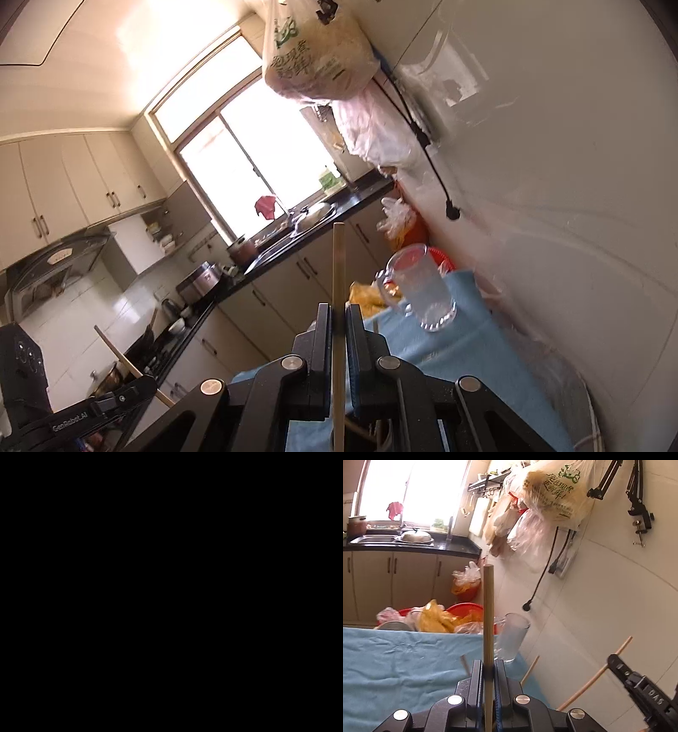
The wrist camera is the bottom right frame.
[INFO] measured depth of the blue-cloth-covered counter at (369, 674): 30.7 cm.
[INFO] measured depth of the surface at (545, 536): 66.9 cm.
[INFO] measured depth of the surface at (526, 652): 77.3 cm.
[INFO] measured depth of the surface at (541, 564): 69.1 cm.
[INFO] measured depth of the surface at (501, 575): 106.2 cm.
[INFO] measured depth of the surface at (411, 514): 150.4 cm.
